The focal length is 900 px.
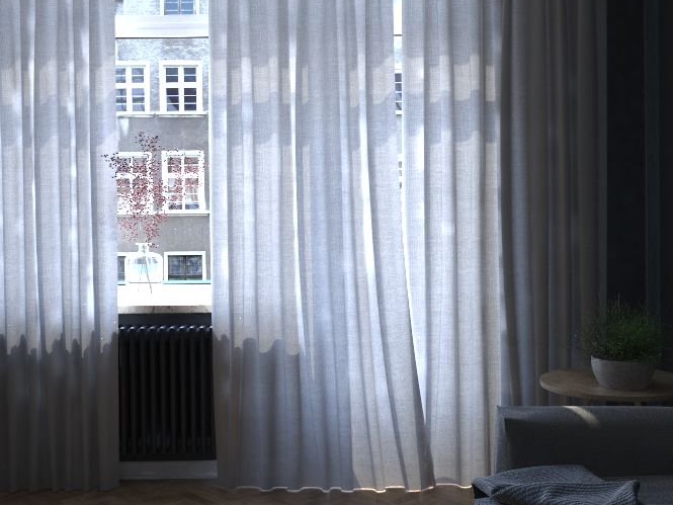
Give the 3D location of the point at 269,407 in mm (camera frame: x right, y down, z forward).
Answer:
(-304, 707, 4152)

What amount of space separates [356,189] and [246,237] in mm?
560

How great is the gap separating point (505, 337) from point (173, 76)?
2.08 metres

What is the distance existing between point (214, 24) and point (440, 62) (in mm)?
1055

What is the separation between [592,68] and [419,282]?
1.26 m

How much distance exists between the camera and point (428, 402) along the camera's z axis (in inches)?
162

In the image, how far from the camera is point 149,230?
4.33 m

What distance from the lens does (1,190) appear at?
4189mm

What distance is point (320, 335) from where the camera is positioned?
13.6 ft

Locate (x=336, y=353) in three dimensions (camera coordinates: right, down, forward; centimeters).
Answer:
(0, 46, 410)

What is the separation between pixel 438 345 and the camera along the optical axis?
411 cm

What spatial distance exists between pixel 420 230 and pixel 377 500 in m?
1.22

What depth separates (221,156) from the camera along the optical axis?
413 cm

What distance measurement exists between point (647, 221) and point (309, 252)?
1630mm

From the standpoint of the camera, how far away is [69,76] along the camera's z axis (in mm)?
4131

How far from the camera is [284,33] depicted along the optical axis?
405 cm

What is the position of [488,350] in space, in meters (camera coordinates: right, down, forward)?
(0.70, 0.45, 4.11)

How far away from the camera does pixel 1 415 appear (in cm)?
425
